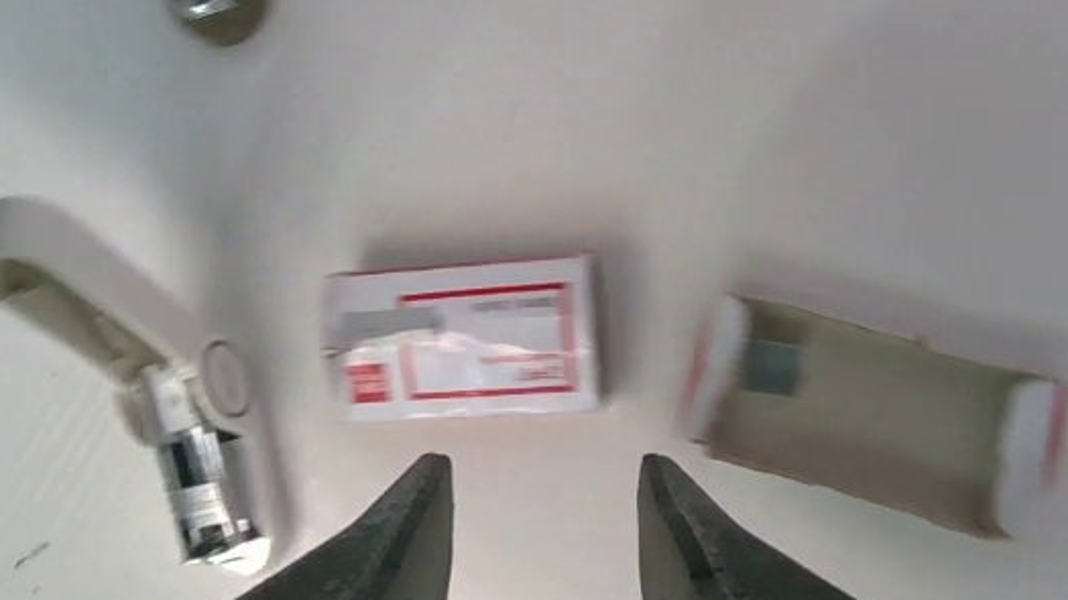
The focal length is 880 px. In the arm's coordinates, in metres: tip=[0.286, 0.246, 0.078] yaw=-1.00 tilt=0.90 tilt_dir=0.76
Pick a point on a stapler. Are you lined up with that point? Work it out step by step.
Stapler: at (153, 401)
Spot straight below the gripper: (613, 436)
Offset right in the picture ≈ -0.116 m
Offset up in the picture ≈ 0.009 m
Picture right, in the arm's axes = (cos(yaw), sin(yaw)) = (cos(-1.00), sin(-1.00)) = (0.540, -0.841)
Picture up, in the arm's axes = (-sin(yaw), cos(yaw)) = (0.841, 0.540)
Move = offset right × picture right + offset up × picture up = -0.116 × (0.540, -0.841) + 0.009 × (0.841, 0.540) = (-0.055, 0.102) m
Target = tip + move = (0.286, 0.246) + (-0.055, 0.102) = (0.231, 0.348) m
Distance to move = √((-0.055)² + 0.102²) = 0.116 m
Lined up (within 0.02 m)? 0.116 ≥ 0.02, so no
